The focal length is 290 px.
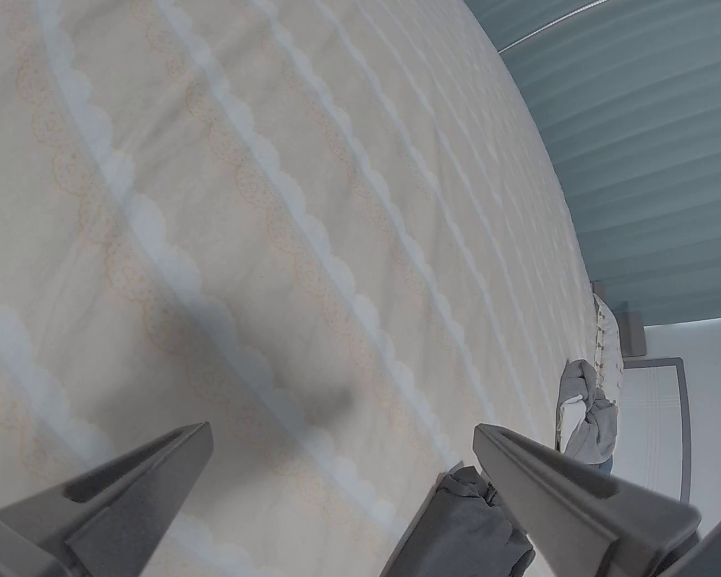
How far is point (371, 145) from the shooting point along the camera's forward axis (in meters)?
0.217

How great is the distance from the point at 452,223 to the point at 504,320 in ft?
0.481

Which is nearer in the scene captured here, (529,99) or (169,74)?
(169,74)

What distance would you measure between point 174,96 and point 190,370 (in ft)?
0.467

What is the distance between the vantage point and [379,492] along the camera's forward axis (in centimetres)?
17.1

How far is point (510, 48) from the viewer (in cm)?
100.7

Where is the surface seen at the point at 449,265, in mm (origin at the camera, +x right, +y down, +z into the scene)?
(83, -22, 264)

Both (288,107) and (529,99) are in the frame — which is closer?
(288,107)

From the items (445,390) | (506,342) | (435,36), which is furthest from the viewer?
(435,36)

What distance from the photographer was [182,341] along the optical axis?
111mm

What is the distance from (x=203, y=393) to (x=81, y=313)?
62 mm

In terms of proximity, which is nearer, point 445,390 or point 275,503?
point 275,503

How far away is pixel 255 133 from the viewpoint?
0.150 meters

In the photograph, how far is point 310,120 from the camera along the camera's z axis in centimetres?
17.9

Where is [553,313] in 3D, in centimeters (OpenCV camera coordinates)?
(39.1, 4.9, 52.5)

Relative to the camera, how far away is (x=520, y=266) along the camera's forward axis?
411mm

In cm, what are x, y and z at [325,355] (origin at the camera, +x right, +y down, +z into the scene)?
(-2.0, 3.8, 16.0)

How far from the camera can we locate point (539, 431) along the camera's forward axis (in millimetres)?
408

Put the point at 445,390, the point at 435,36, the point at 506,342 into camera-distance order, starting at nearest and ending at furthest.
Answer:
the point at 445,390
the point at 506,342
the point at 435,36

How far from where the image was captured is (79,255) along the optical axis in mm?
85

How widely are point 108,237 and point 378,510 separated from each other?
8.87 inches

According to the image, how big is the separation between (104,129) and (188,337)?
0.108m

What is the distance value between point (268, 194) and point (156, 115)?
74mm
